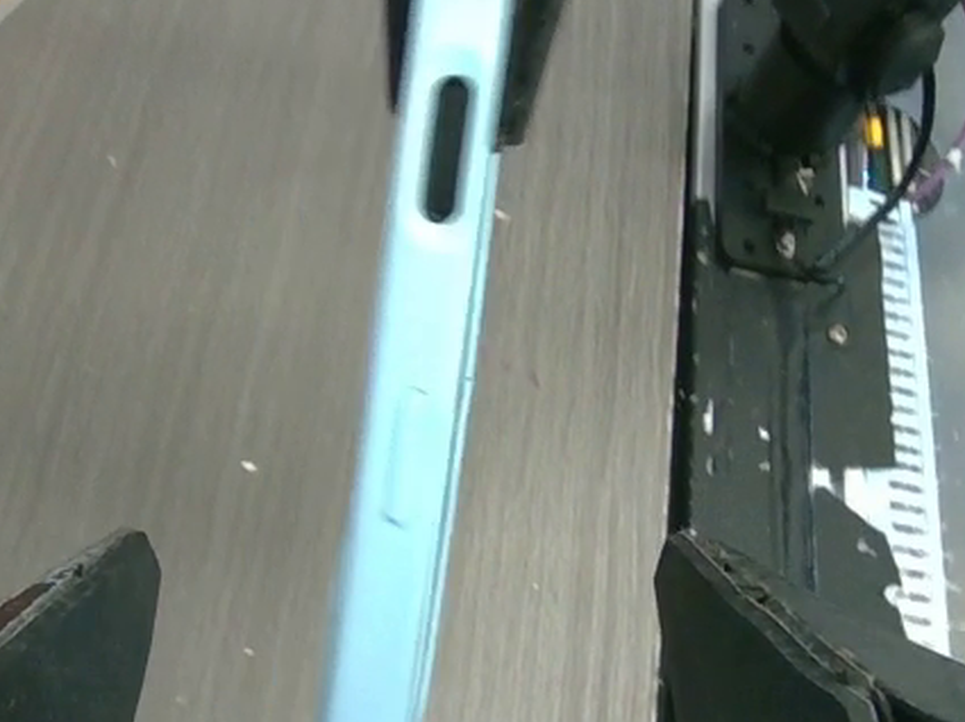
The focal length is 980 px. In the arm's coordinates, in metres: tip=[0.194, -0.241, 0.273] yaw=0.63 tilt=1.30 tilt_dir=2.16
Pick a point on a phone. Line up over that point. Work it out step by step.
Phone: pixel (389, 584)
Spot straight below the gripper: (419, 554)
Offset right in the picture ≈ -0.006 m
Offset up in the picture ≈ -0.010 m
Picture right, in the arm's axes = (cos(yaw), sin(yaw)) = (cos(0.63), sin(0.63)) = (0.808, 0.589)
Picture up, in the arm's axes = (-sin(yaw), cos(yaw)) = (-0.589, 0.808)
Move = offset right × picture right + offset up × picture up = -0.006 × (0.808, 0.589) + (-0.010) × (-0.589, 0.808) = (0.001, -0.012) m
Target = tip + move = (0.194, -0.241) + (0.001, -0.012) = (0.195, -0.253) m
Distance to move = √(0.001² + (-0.012)²) = 0.012 m
Lined up before moving (within 0.02 m)? 0.012 < 0.02, so yes
